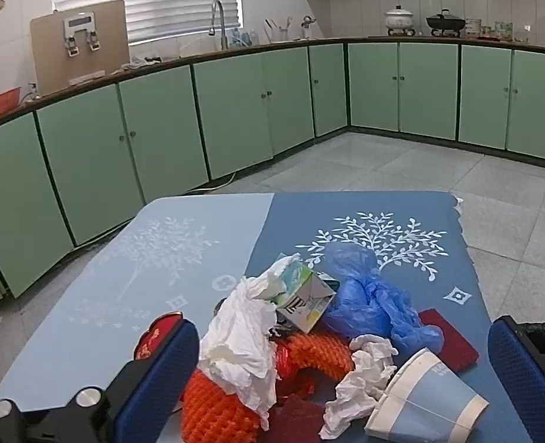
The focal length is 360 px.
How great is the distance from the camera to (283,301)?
305mm

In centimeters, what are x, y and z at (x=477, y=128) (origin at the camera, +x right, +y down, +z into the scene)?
(132.1, -61.7, 201.5)

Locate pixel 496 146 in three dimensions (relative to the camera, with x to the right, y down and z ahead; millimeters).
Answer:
(1432, -492, 1963)

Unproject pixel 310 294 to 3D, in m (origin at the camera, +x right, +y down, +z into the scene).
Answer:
(0.032, 0.064, 0.309)

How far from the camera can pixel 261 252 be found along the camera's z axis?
51.4 cm

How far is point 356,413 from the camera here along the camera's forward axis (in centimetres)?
23.8

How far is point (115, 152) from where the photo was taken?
1625mm

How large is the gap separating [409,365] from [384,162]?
201.4 cm

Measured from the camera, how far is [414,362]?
25.1cm

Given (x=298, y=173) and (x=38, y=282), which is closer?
(x=38, y=282)

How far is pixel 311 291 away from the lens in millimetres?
308

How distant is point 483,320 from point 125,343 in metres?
0.41

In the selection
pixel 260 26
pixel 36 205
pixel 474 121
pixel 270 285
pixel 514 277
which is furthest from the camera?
pixel 260 26

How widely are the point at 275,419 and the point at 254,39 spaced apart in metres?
2.75

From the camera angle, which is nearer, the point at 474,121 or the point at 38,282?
the point at 38,282

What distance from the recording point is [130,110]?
161.3 centimetres

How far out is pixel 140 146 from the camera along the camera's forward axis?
1707 mm

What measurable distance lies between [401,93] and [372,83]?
249 mm

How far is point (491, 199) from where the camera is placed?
1.52m

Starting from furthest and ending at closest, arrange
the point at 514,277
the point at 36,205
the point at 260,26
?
1. the point at 260,26
2. the point at 36,205
3. the point at 514,277

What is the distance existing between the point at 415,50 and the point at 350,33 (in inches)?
40.80

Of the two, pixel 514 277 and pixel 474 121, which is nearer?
pixel 514 277

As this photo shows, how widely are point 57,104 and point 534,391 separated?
1756mm
